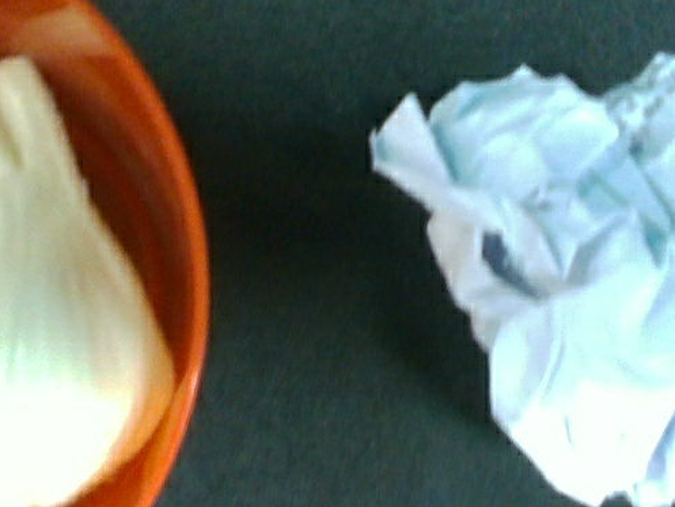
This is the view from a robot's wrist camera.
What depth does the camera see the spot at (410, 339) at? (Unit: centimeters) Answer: 16.6 cm
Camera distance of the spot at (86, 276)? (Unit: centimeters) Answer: 14.2 cm
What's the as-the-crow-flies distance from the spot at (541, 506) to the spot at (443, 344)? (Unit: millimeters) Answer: 38 mm
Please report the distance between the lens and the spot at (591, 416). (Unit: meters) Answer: 0.124 m
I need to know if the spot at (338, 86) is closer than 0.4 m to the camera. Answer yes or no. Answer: yes
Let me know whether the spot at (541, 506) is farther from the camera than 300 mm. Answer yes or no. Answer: no
